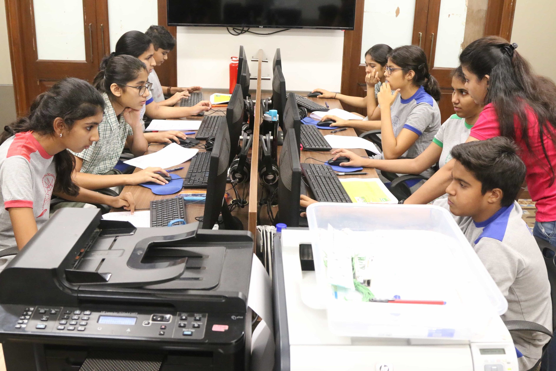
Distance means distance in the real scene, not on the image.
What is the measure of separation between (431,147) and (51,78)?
3250mm

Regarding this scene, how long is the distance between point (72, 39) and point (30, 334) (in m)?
3.66

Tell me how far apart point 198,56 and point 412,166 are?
2.30 meters

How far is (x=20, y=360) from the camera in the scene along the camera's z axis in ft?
3.06

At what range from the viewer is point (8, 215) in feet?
5.58

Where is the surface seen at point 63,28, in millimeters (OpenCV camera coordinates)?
(-1754, -1283, 3965)

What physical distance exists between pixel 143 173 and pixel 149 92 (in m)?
0.54

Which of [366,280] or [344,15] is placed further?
[344,15]

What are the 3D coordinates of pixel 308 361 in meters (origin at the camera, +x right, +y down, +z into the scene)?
(0.05, 0.31, 0.87)

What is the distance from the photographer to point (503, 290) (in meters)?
1.24

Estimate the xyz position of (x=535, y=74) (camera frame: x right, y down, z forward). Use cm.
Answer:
(97, -42, 183)

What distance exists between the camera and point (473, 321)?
869 mm

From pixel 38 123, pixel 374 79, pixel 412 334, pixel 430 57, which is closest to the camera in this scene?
pixel 412 334

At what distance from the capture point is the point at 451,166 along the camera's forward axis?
1.88 metres

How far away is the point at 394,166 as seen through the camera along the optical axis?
2.42 m

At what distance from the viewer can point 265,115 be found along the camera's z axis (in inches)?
90.0

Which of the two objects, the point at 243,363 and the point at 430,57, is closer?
the point at 243,363

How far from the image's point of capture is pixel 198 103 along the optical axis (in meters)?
3.34

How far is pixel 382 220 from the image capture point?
1.21 metres

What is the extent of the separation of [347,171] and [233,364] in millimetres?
1526

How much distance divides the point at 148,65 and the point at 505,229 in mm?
2373

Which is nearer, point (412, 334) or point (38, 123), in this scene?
point (412, 334)

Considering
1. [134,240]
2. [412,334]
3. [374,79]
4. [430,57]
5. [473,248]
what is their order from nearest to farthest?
[412,334], [134,240], [473,248], [374,79], [430,57]
